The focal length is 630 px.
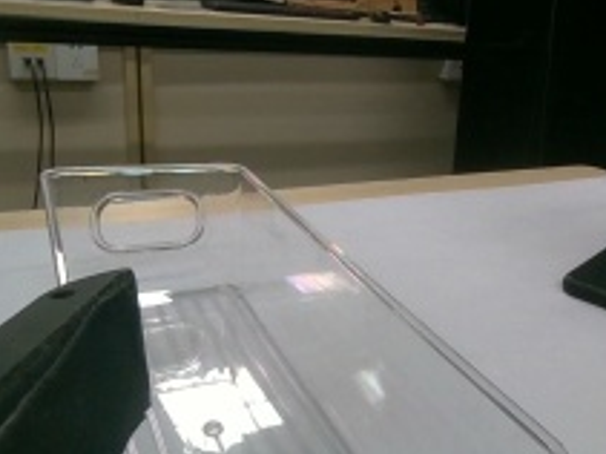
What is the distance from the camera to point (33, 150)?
1.456m

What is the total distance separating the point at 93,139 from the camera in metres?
1.513

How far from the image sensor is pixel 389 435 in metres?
0.217

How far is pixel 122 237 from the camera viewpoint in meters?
0.341

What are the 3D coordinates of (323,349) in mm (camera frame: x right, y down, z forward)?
(9, 52, 264)

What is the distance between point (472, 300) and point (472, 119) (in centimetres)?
126.1

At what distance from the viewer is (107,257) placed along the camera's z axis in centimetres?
34.3

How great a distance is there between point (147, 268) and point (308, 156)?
58.53 inches

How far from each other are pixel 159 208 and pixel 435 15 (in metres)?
2.175

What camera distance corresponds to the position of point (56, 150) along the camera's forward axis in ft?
4.872

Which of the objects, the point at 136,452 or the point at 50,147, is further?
the point at 50,147

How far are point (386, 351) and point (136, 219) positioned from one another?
180 millimetres

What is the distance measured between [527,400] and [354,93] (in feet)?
5.265

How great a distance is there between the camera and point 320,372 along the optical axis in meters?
0.273

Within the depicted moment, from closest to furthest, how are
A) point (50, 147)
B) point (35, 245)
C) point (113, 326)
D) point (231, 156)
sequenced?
point (113, 326)
point (35, 245)
point (50, 147)
point (231, 156)

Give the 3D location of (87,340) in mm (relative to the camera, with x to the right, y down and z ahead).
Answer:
(-26, 14, 78)

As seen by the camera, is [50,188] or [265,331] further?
[265,331]

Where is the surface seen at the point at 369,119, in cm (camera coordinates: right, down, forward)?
(20.2, -32.2, 187.1)

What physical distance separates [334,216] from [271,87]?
49.55 inches

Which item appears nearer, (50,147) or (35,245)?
(35,245)

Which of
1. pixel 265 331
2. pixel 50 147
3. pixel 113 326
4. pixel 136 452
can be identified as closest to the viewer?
pixel 113 326

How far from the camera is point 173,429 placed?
256 mm

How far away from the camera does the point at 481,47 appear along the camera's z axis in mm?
1472
